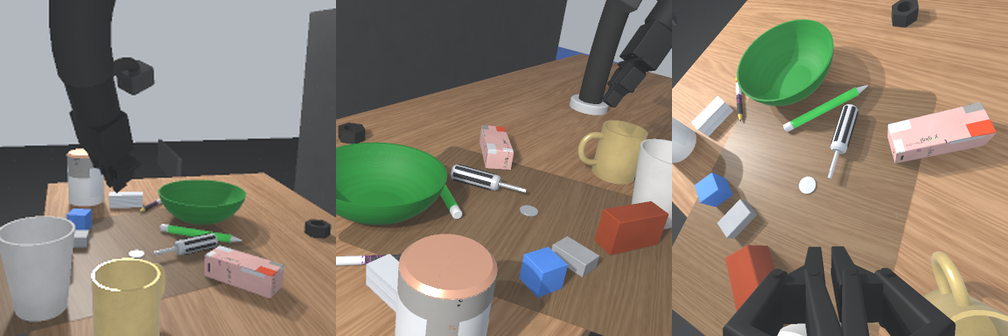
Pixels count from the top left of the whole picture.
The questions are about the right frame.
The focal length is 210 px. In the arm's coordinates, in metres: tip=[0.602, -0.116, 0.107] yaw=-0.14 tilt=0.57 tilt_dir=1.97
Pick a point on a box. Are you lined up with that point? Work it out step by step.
Box: at (940, 133)
Spot straight below the gripper: (855, 254)
Gap right in the image ≈ 0.109 m
Gap up in the image ≈ 0.128 m
Image right, in the arm's axes = (cos(yaw), sin(yaw)) = (cos(-0.14), sin(-0.14)) = (0.990, -0.140)
Image up, in the arm's axes = (-sin(yaw), cos(yaw)) = (0.140, 0.990)
Move = gap right × image right + gap up × image up = 0.109 × (0.990, -0.140) + 0.128 × (0.140, 0.990) = (0.126, 0.111) m
Goal = tip + move = (0.602, -0.116) + (0.126, 0.111) = (0.728, -0.005) m
Length of the move = √(0.126² + 0.111²) = 0.168 m
Lined up (within 0.02 m)? 0.168 ≥ 0.02, so no
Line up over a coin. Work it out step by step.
Coin: at (807, 185)
Spot straight below the gripper: (855, 254)
Gap right in the image ≈ -0.060 m
Gap up in the image ≈ 0.091 m
Image right, in the arm's axes = (cos(yaw), sin(yaw)) = (cos(-0.14), sin(-0.14)) = (0.990, -0.140)
Image up, in the arm's axes = (-sin(yaw), cos(yaw)) = (0.140, 0.990)
Move = gap right × image right + gap up × image up = -0.060 × (0.990, -0.140) + 0.091 × (0.140, 0.990) = (-0.047, 0.098) m
Goal = tip + move = (0.602, -0.116) + (-0.047, 0.098) = (0.555, -0.018) m
Length of the move = √((-0.047)² + 0.098²) = 0.109 m
Lined up before the move (within 0.02 m)? 0.109 ≥ 0.02, so no
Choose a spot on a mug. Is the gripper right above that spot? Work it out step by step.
Mug: at (967, 307)
Spot straight below the gripper: (855, 254)
Gap right in the image ≈ 0.083 m
Gap up in the image ≈ -0.033 m
Image right, in the arm's axes = (cos(yaw), sin(yaw)) = (cos(-0.14), sin(-0.14)) = (0.990, -0.140)
Image up, in the arm's axes = (-sin(yaw), cos(yaw)) = (0.140, 0.990)
Move = gap right × image right + gap up × image up = 0.083 × (0.990, -0.140) + (-0.033) × (0.140, 0.990) = (0.078, -0.044) m
Goal = tip + move = (0.602, -0.116) + (0.078, -0.044) = (0.680, -0.160) m
Length of the move = √(0.078² + (-0.044)²) = 0.090 m
Lined up (within 0.02 m)? 0.090 ≥ 0.02, so no
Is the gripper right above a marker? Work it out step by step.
Marker: at (823, 108)
Spot straight below the gripper: (855, 254)
Gap right in the image ≈ -0.032 m
Gap up in the image ≈ 0.210 m
Image right, in the arm's axes = (cos(yaw), sin(yaw)) = (cos(-0.14), sin(-0.14)) = (0.990, -0.140)
Image up, in the arm's axes = (-sin(yaw), cos(yaw)) = (0.140, 0.990)
Move = gap right × image right + gap up × image up = -0.032 × (0.990, -0.140) + 0.210 × (0.140, 0.990) = (-0.002, 0.212) m
Goal = tip + move = (0.602, -0.116) + (-0.002, 0.212) = (0.600, 0.096) m
Length of the move = √((-0.002)² + 0.212²) = 0.212 m
Lined up (within 0.02 m)? 0.212 ≥ 0.02, so no
